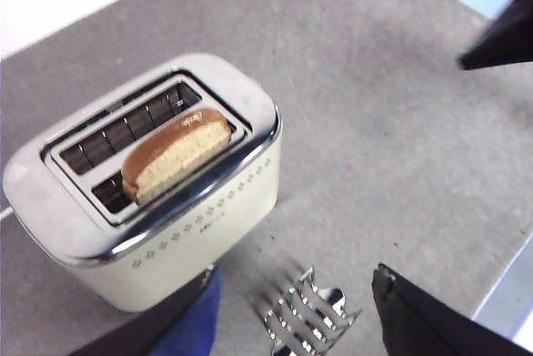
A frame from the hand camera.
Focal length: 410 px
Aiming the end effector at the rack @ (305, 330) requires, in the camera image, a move down.
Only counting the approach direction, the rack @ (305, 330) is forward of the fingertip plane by 0.29 m.
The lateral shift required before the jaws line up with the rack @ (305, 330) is 0.01 m to the right.
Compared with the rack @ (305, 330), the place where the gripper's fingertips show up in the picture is higher.
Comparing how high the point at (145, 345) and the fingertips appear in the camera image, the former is lower.
